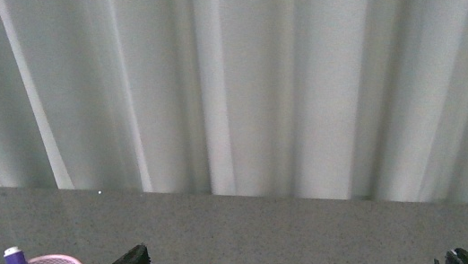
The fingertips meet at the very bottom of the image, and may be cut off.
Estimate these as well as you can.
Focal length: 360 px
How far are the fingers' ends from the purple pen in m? About 0.348 m.
